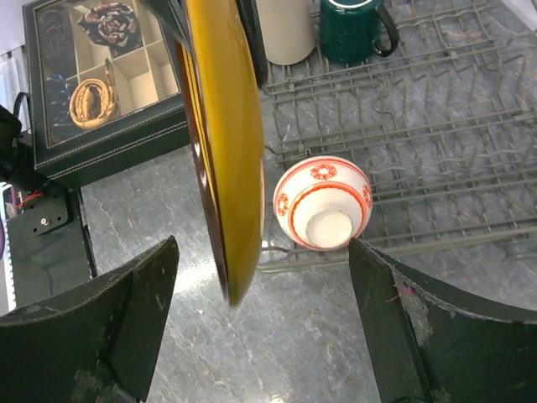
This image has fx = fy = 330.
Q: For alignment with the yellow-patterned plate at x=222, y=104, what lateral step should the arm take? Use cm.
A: 0.8 cm to the left.
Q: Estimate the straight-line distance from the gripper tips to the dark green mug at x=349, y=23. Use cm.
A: 38.9 cm.
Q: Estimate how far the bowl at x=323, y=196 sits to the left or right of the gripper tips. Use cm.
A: 6.0 cm to the right.
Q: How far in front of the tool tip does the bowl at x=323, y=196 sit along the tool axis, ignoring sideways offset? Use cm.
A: 13.7 cm.
